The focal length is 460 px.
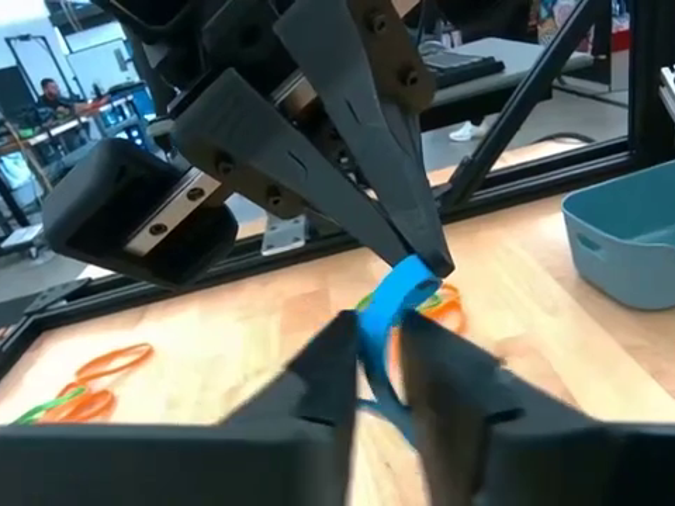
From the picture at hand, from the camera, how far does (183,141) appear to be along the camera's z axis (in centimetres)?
13.1

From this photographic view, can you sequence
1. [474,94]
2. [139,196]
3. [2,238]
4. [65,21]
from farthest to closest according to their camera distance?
[65,21], [2,238], [474,94], [139,196]

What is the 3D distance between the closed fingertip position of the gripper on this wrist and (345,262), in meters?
0.38

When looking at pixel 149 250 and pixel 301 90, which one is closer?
pixel 301 90

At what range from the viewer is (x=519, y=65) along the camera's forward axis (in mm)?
801

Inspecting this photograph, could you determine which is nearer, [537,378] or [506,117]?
[537,378]

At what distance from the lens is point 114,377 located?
1.343 ft

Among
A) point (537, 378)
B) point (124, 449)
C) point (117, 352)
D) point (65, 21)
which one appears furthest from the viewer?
point (65, 21)

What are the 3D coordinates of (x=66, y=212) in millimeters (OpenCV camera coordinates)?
(-87, -13, 146)

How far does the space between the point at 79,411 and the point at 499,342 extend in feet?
1.12

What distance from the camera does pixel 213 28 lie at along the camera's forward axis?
136mm

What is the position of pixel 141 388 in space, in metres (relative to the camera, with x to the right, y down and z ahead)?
(-0.167, 0.116, 0.386)

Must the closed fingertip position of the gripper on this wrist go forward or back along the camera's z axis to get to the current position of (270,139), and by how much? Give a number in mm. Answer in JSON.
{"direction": "forward", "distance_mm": 19}

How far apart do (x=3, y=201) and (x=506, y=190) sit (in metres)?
4.14

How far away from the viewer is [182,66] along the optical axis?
0.468 ft

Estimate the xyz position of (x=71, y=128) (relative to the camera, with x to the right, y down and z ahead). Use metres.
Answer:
(-2.209, -1.032, 3.768)

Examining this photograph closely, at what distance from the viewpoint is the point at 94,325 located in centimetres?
51.1

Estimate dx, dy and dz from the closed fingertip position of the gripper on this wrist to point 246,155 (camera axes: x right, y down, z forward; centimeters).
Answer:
(-3.6, -4.8, 2.0)

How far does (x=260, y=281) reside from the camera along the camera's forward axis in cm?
49.9

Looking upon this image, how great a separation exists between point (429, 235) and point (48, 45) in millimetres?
4770

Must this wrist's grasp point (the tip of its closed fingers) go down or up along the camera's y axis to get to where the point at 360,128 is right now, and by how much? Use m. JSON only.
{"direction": "up", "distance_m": 0.052}

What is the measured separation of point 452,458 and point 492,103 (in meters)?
0.83

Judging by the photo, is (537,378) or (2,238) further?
(2,238)

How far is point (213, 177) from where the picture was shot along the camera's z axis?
144mm

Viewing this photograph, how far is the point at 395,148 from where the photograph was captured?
11.3 cm

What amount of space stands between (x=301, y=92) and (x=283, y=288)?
1.121ft

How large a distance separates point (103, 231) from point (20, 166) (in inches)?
167.71
